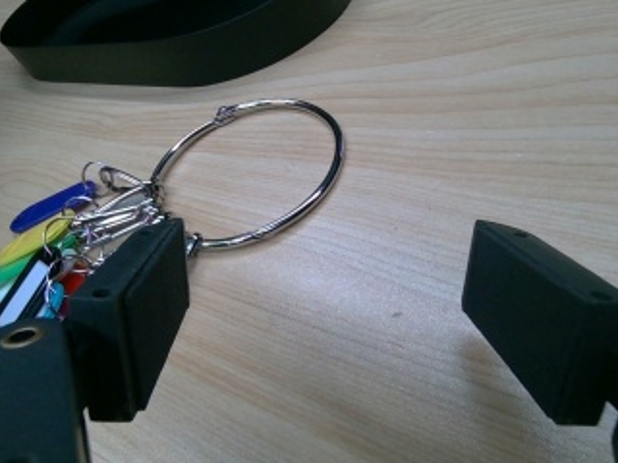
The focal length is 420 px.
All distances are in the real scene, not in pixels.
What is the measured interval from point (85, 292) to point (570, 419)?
0.269ft

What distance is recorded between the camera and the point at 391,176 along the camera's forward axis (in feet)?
0.516

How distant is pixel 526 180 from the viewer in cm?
14.0

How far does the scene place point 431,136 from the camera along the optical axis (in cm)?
16.4

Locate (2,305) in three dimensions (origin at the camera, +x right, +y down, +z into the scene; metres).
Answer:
(-0.119, 0.029, 0.157)

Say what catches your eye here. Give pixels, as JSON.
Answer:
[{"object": "key ring", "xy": [269, 174]}]

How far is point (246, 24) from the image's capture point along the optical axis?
0.208m

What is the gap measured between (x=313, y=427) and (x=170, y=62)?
7.89 inches

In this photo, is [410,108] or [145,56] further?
[145,56]

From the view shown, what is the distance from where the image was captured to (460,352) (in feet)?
0.375

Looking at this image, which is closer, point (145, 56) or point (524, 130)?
point (524, 130)

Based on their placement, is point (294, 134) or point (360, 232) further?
point (294, 134)

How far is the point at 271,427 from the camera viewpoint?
0.379 feet

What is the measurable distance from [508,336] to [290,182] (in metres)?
0.107

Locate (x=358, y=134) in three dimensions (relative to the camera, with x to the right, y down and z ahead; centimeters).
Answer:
(2.0, -4.1, 17.6)

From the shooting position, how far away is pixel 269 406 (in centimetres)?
11.9

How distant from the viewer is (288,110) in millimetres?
198

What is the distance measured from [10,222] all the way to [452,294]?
216 millimetres
